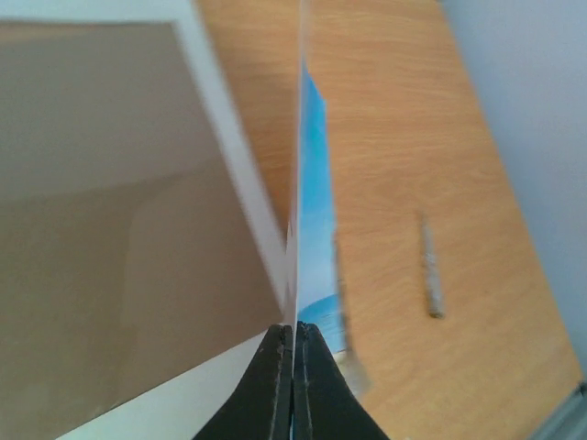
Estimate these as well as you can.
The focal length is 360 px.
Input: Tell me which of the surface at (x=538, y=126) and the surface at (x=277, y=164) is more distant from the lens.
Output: The surface at (x=538, y=126)
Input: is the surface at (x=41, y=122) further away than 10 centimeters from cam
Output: Yes
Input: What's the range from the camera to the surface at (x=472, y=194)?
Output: 51.2 centimeters
